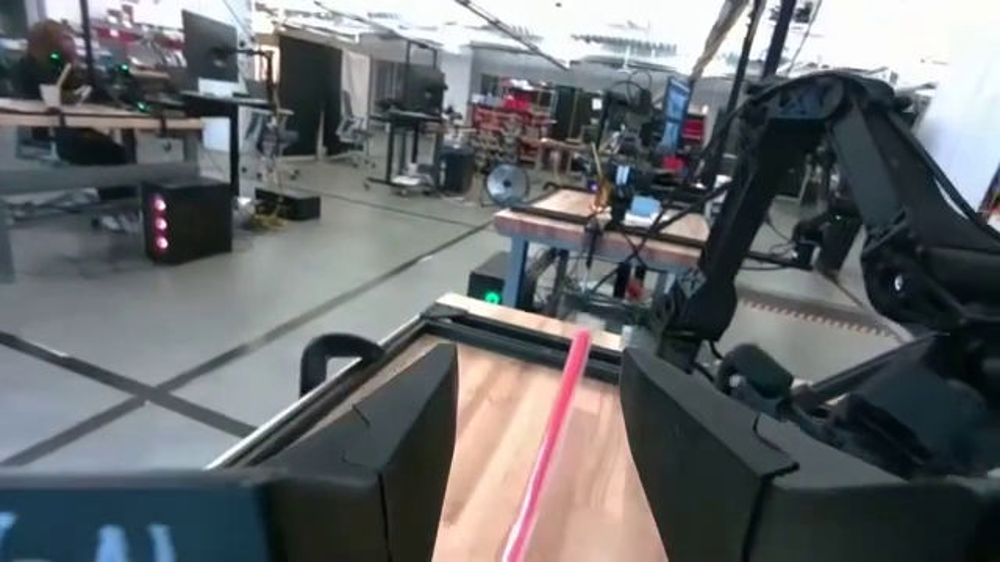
Depth estimate for the red straw, please.
[A] 12.7cm [B] 26.0cm

B

How far to the side of the end effector does the red straw lie?
[A] right: 2.8cm [B] left: 2.8cm

A

